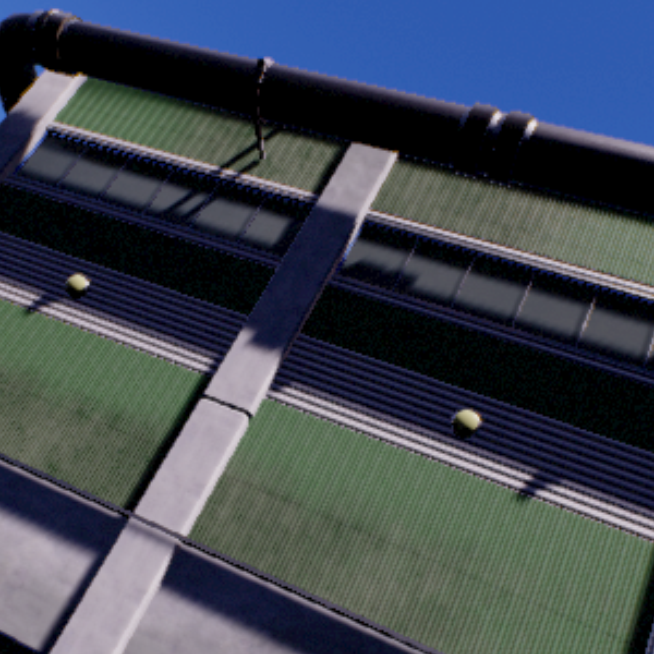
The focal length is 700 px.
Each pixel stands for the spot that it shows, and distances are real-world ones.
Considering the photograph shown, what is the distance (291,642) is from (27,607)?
4360mm

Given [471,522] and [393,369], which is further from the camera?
[393,369]

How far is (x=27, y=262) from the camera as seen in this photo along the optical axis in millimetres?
14686

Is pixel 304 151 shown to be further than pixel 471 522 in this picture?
Yes

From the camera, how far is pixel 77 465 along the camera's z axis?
38.9 ft

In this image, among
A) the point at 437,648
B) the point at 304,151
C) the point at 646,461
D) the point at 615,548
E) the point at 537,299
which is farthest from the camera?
the point at 304,151

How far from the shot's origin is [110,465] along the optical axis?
1181 cm

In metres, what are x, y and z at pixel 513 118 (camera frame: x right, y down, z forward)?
(3.20, -3.49, 13.42)

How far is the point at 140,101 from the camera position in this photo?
17368mm

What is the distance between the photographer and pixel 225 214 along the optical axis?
1529 centimetres

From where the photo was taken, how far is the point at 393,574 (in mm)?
10459

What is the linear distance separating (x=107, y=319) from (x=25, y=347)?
1.70 metres

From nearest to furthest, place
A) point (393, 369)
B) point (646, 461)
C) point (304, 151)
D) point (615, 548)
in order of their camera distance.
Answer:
point (615, 548) < point (646, 461) < point (393, 369) < point (304, 151)

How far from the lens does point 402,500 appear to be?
11.2 metres

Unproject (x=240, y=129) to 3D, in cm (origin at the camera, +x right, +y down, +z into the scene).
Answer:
(-198, -424, 1657)

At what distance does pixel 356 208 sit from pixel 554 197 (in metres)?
3.88

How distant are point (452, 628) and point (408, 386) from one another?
4249mm

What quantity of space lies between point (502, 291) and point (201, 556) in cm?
742

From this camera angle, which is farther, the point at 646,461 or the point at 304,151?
the point at 304,151

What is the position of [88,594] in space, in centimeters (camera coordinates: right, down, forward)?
(-379, 420, 1025)

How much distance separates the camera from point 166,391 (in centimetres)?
1266

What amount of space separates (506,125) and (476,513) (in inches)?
270

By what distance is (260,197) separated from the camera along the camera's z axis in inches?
611
